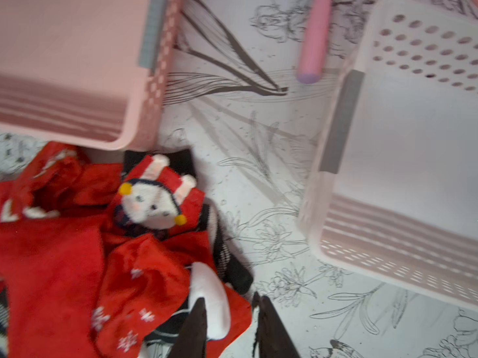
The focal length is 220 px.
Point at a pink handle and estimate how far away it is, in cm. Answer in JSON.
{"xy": [314, 39], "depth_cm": 23.4}
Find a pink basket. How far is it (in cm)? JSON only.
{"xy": [32, 68], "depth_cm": 25.4}
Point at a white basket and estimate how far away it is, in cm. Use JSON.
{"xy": [425, 210], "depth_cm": 25.2}
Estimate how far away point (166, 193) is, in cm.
22.2
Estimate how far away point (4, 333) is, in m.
0.197
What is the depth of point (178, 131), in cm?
25.7
